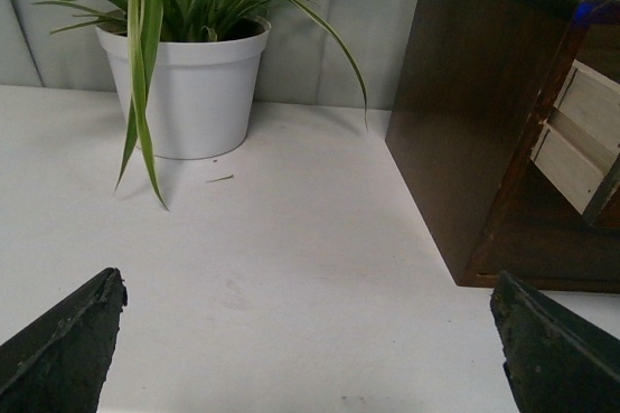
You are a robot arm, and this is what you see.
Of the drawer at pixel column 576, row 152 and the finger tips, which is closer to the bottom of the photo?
The finger tips.
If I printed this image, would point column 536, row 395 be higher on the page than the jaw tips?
No.
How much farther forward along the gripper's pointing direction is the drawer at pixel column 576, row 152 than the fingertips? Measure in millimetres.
150 mm.
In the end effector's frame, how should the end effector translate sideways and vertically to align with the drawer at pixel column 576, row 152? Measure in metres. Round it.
0.17 m right; 0.03 m down.
